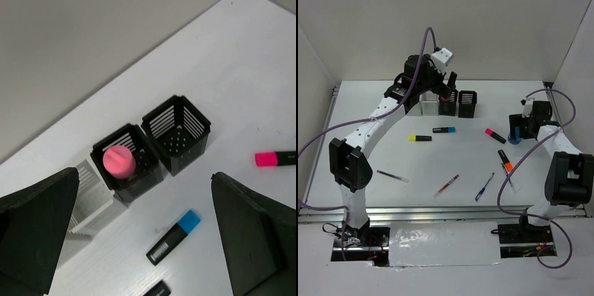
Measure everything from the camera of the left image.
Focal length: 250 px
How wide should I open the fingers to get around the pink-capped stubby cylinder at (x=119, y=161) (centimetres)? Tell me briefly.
To fit around the pink-capped stubby cylinder at (x=119, y=161), the fingers should spread 4.1 centimetres.

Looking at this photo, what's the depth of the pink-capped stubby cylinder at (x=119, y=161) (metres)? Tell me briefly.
The distance between the lens and the pink-capped stubby cylinder at (x=119, y=161) is 0.332 metres.

